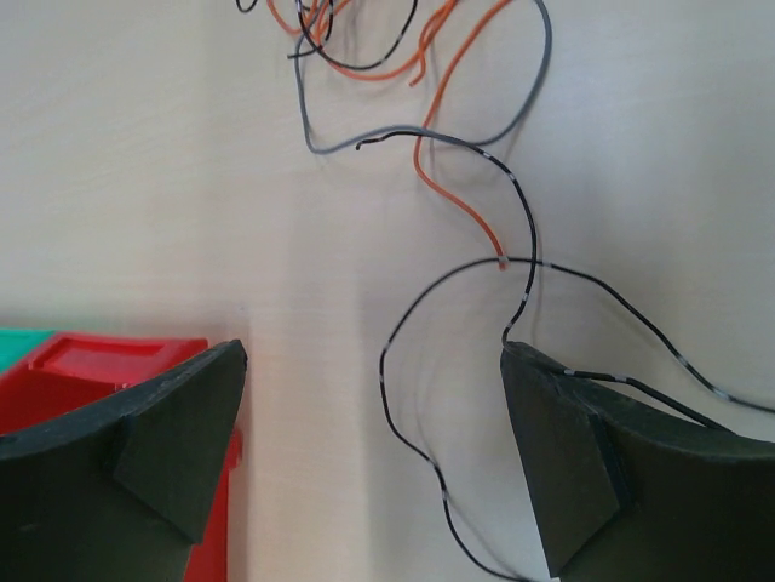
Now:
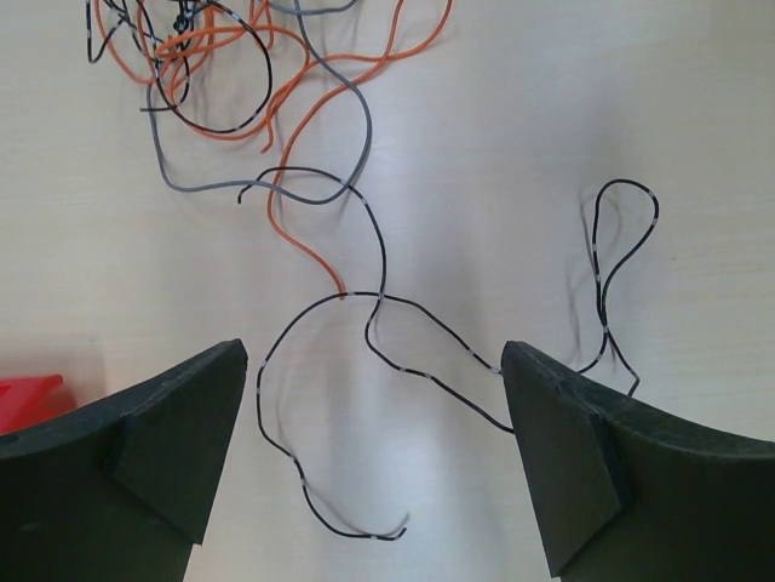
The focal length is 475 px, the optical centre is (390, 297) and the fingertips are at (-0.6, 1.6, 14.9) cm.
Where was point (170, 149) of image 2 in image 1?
[315, 103]
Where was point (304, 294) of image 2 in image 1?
[452, 259]
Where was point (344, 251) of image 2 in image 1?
[507, 205]
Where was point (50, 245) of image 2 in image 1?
[210, 213]
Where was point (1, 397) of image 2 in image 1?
[154, 355]
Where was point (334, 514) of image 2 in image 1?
[481, 543]
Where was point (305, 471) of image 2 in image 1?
[447, 481]
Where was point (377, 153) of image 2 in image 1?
[559, 72]
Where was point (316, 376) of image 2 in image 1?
[462, 361]
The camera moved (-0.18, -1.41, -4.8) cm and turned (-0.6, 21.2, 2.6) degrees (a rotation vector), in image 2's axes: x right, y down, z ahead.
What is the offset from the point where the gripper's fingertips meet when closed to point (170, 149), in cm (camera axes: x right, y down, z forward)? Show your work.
Same point in image 1: (315, 103)
Lens distortion: small
Corrected for the turn = (315, 103) rotated by (0.6, -21.2, -2.6) degrees = (102, 77)
Disparity in y = 77 - 149 = -72 px
Pixels from centre = 77 - 297 = -220 px
Depth = (focal length * move down - pixels from centre * move ahead) / disparity = (475 * (-1.41) - (-220) * (-4.8)) / (-72) = (-669.75 - 1056) / (-72) = -1725.75 / (-72) = 24.0 cm
Right of the camera: about -11.3 cm
Down from the camera: about -7.5 cm
From the fingertips = (right, down, depth) - fingertips = (-11.3, -7.5, 24.0) - (-0.6, 1.6, 14.9) = (-10.7, -9.1, 9.1) cm
Would the fingertips close on that exact spot? no
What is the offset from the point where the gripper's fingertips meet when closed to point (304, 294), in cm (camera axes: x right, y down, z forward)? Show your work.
Same point in image 1: (452, 259)
Lens distortion: small
Corrected for the turn = (452, 259) rotated by (0.6, -21.2, -2.6) degrees = (272, 254)
Disparity in y = 254 - 294 = -40 px
Pixels from centre = 254 - 297 = -43 px
Depth = (focal length * move down - pixels from centre * move ahead) / disparity = (475 * (-1.41) - (-43) * (-4.8)) / (-40) = (-669.75 - 206.4) / (-40) = -876.15 / (-40) = 21.9 cm
Right of the camera = (x - centre x) * depth / focal length = (304 - 390) * 21.9 / 475 = -4.0 cm
Down from the camera = (y - centre y) * depth / focal length = (294 - 297) * 21.9 / 475 = -0.1 cm
From the fingertips = (right, down, depth) - fingertips = (-4.0, -0.1, 21.9) - (-0.6, 1.6, 14.9) = (-3.4, -1.7, 7.0) cm
Would the fingertips close on that exact spot? no
